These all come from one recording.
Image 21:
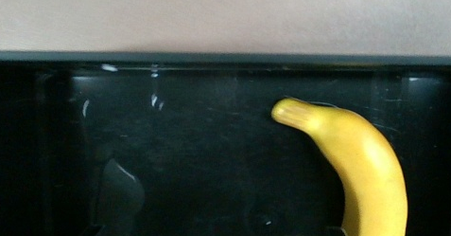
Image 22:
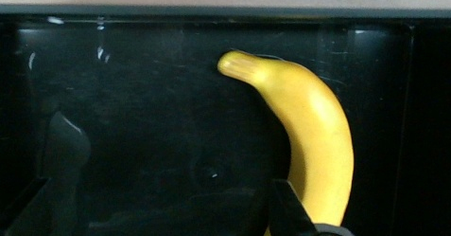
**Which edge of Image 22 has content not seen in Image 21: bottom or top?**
bottom

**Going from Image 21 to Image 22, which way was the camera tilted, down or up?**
down

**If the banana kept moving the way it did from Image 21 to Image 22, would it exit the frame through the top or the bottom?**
the top

